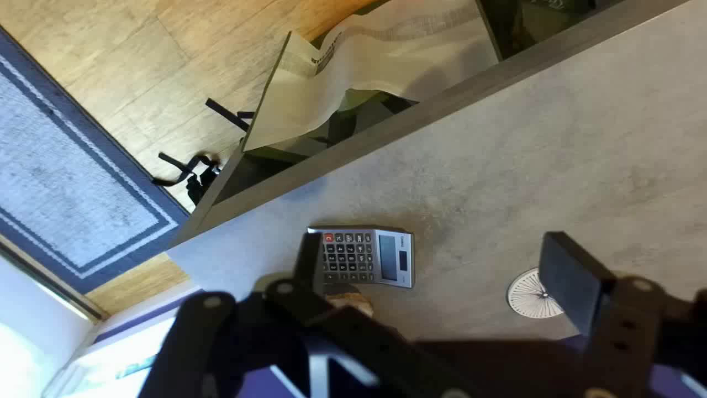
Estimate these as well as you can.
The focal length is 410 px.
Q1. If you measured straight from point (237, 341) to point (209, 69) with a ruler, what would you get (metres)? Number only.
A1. 1.34

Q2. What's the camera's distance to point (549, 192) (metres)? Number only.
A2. 0.51

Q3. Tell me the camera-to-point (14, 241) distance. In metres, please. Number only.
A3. 1.65

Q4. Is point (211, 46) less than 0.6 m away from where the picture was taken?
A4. No

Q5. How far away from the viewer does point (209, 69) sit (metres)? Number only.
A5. 1.29

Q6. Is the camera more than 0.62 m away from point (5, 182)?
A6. Yes

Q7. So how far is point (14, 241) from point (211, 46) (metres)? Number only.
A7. 1.20

